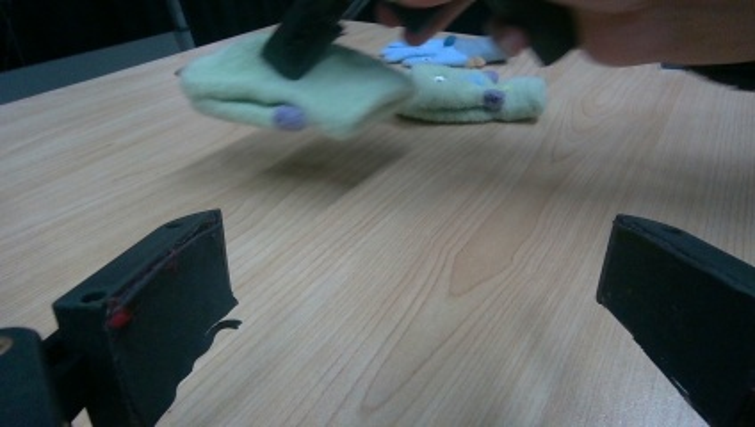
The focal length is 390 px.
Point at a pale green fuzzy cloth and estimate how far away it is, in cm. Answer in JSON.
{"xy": [353, 93], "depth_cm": 19.6}
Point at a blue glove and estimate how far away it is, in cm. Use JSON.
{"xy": [451, 50], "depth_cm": 39.3}
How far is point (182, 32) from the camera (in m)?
1.564
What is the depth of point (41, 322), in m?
0.162
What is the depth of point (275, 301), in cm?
16.5
